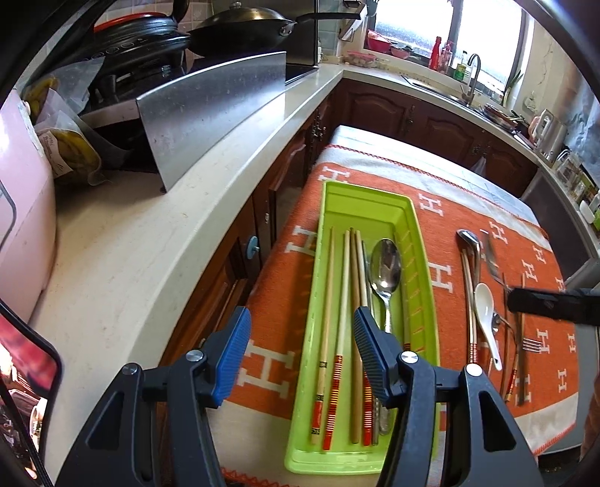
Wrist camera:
Depth of pixel (240,213) minus depth of pixel (319,425)?
a) 12 cm b) 7 cm
a
Tell me the distance from the viewpoint to pixel (445,284).
a) 25 cm b) 17 cm
a
Now find how far pixel (254,62) is from pixel (240,213).
a) 9 cm b) 21 cm c) 14 cm d) 6 cm
b
Which is closer to where the photo was taken from, pixel (240,112) or pixel (266,99)?
a) pixel (240,112) b) pixel (266,99)
a
